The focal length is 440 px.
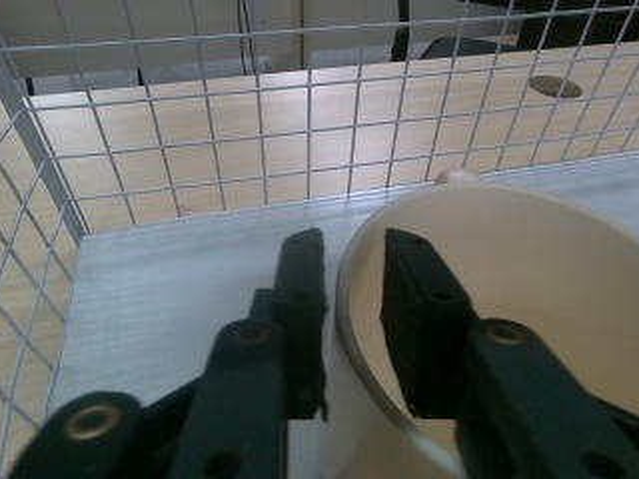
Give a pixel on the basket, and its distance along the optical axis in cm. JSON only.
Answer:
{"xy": [16, 120], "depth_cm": 18.3}

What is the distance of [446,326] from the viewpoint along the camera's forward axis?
76 mm

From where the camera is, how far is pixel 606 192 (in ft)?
0.898

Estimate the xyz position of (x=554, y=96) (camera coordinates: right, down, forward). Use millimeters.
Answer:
(218, -133, 404)

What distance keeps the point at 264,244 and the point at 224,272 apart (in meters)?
0.027

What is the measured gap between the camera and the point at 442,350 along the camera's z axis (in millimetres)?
77

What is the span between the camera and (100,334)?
0.189m

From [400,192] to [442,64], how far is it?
0.249 metres

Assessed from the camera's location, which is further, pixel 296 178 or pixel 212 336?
pixel 296 178

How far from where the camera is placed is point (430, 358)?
7.8cm

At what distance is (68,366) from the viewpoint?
6.97 inches

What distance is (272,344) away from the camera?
6.8cm

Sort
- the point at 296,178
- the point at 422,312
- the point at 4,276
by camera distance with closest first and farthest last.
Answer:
the point at 422,312, the point at 4,276, the point at 296,178

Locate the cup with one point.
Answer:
(588,308)

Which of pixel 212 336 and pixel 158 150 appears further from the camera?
pixel 158 150

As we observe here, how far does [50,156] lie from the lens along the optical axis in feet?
0.676

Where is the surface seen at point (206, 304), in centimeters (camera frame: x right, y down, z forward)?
(-5.3, 3.0, 20.2)

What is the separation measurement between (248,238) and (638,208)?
233 mm

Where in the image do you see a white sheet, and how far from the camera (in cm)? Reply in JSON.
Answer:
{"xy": [148, 300], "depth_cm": 20.3}

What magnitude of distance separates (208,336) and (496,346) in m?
0.147
